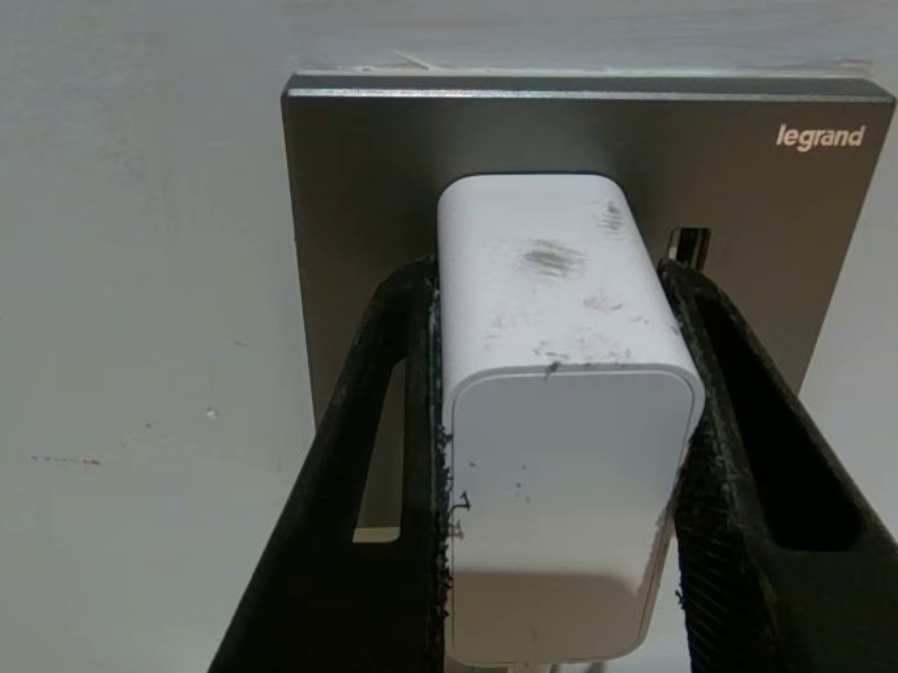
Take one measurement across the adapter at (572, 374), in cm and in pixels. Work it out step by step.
Real span: about 7.1 cm
Edge pixels: (568, 174), (579, 663)
Span in the image = sqrt((579 - 568)^2 + (663 - 174)^2) = 489 px
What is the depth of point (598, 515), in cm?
10.6
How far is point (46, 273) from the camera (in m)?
0.134
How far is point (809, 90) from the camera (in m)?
0.117
